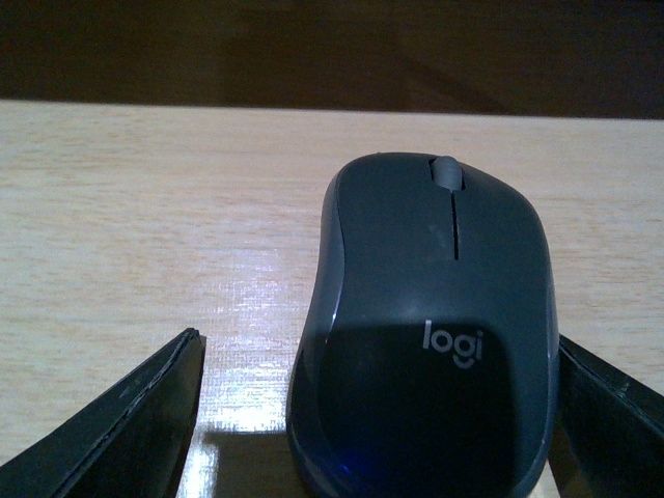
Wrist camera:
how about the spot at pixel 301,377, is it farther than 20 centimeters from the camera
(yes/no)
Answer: No.
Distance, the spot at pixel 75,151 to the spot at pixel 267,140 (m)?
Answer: Roughly 0.063 meters.
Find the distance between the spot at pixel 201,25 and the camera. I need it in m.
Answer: Maybe 0.170 meters.
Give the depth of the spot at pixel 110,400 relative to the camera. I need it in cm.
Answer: About 7.4 centimeters.
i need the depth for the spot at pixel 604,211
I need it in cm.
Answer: Approximately 13.9 centimeters.
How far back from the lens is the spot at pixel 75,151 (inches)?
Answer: Somewhere near 5.3 inches.
